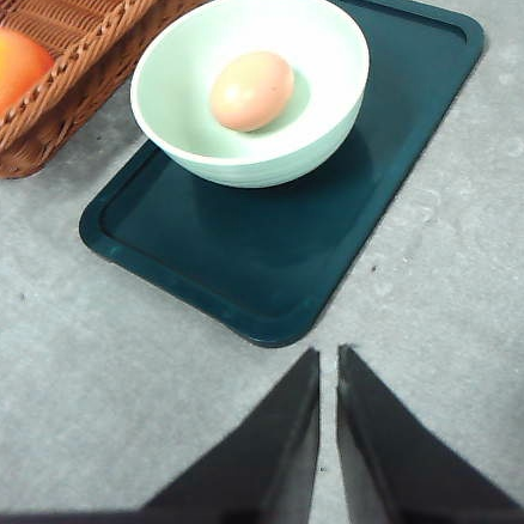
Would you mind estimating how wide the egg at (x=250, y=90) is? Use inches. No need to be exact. 2 in
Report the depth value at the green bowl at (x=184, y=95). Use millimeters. 321 mm
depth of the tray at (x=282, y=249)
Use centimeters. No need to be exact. 31 cm
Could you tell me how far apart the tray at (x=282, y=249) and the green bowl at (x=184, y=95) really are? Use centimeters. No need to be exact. 11 cm
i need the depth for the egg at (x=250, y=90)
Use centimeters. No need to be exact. 32 cm
